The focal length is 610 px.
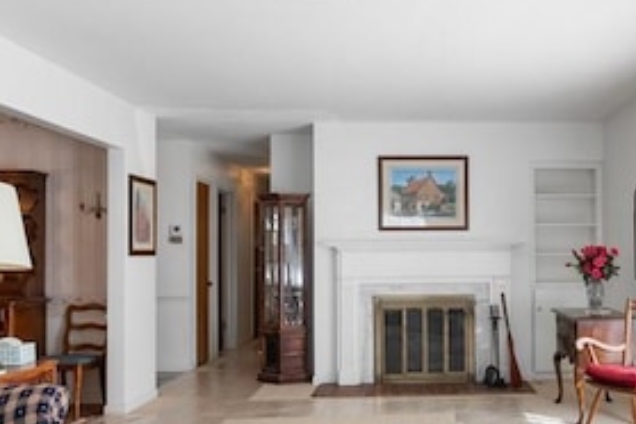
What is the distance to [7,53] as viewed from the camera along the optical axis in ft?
13.0

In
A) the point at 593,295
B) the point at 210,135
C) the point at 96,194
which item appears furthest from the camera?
the point at 210,135

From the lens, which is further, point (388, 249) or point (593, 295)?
point (388, 249)

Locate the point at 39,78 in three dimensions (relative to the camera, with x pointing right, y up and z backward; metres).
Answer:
(-1.68, 0.82, -4.23)

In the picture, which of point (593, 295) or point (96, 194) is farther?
point (96, 194)

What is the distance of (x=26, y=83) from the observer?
4.10 meters

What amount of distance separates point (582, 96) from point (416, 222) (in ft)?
6.31

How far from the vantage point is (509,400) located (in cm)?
481

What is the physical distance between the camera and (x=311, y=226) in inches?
238

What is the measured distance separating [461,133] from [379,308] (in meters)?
1.89

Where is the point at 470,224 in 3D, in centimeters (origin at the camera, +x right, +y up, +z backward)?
(153, -13, -577)

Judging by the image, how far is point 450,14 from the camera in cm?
319

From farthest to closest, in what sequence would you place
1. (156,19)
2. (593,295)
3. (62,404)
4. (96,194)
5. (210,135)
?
(210,135) → (96,194) → (593,295) → (156,19) → (62,404)

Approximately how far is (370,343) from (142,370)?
1.99 meters

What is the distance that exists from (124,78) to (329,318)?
107 inches

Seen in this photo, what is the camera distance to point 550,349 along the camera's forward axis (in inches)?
220

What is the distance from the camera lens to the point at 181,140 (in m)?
6.86

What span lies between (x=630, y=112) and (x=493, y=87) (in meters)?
1.38

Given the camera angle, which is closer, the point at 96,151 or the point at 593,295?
the point at 593,295

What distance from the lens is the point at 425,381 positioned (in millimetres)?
5544

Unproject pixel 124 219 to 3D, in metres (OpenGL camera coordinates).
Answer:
(-1.48, -0.09, -5.16)

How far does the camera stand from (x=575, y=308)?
5091mm

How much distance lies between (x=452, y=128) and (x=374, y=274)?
1.61 m
